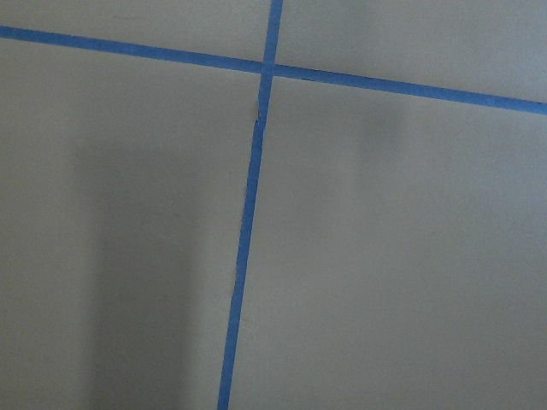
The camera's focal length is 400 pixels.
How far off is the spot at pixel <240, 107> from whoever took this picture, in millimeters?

346

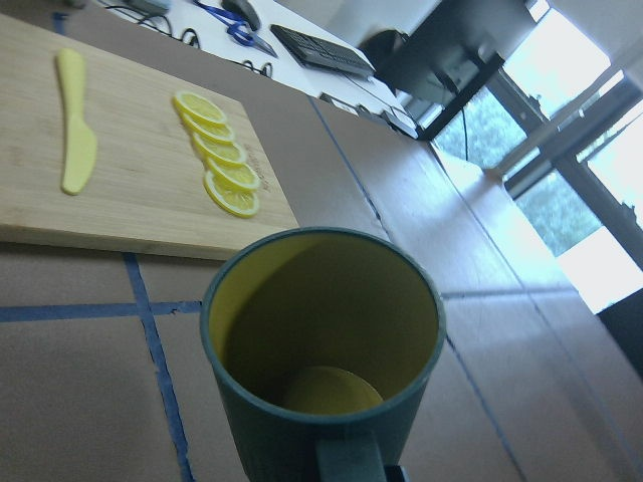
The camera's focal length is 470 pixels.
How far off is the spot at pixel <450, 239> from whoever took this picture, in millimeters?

823

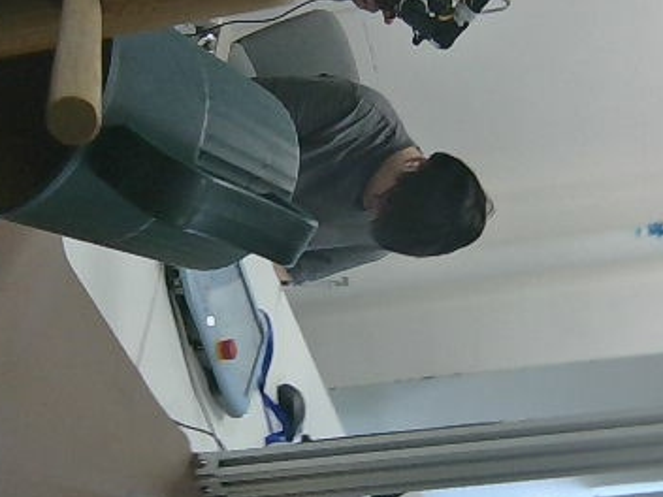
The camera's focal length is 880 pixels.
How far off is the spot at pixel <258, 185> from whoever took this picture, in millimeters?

303

